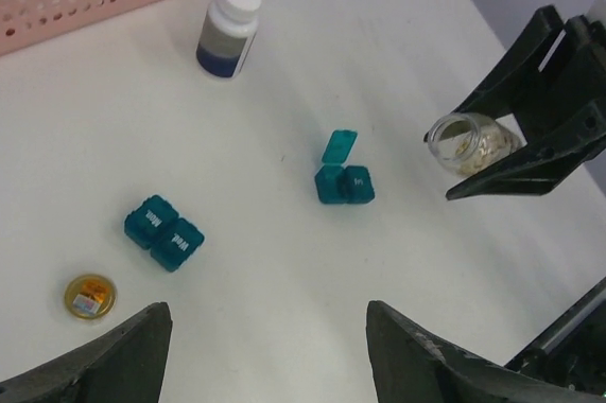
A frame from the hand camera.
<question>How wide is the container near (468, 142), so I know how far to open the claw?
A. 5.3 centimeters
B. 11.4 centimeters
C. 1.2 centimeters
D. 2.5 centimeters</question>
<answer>A</answer>
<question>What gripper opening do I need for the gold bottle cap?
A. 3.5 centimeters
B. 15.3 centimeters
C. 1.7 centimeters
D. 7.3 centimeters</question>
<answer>A</answer>
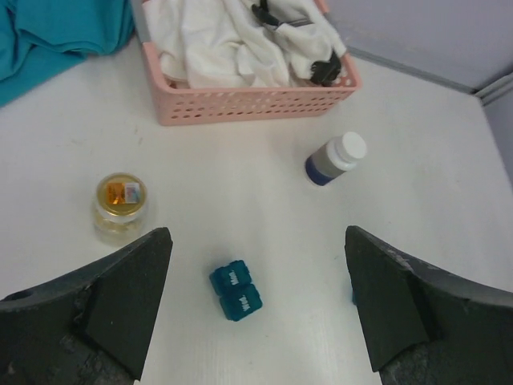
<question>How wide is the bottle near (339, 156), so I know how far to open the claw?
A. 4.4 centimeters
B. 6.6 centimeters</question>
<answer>A</answer>
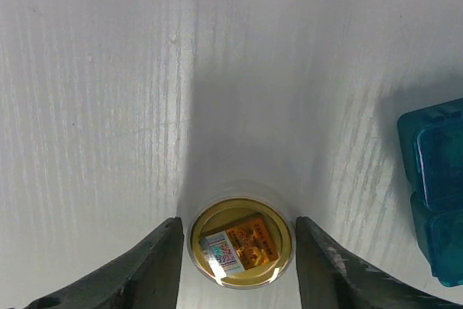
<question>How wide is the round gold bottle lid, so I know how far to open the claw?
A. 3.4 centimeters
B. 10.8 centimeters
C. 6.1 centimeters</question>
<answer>A</answer>
